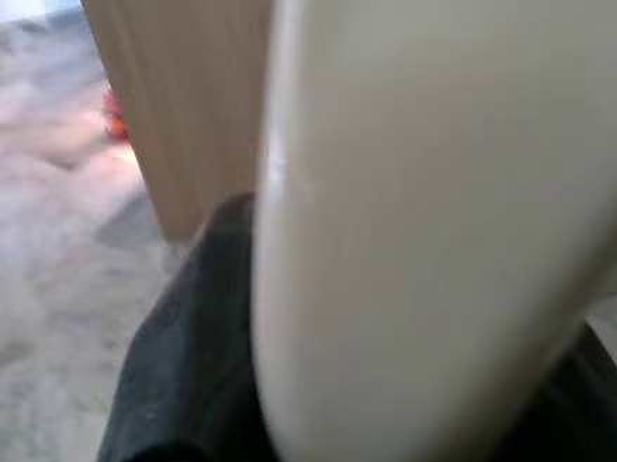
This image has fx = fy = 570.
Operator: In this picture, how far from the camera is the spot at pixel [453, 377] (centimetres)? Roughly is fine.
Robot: 7 cm.
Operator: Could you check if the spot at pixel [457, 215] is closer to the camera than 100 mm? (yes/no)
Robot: Yes.
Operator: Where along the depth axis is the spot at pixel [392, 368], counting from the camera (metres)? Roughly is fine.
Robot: 0.07 m.
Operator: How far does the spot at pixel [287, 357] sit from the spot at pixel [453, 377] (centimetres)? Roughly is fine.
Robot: 2 cm.
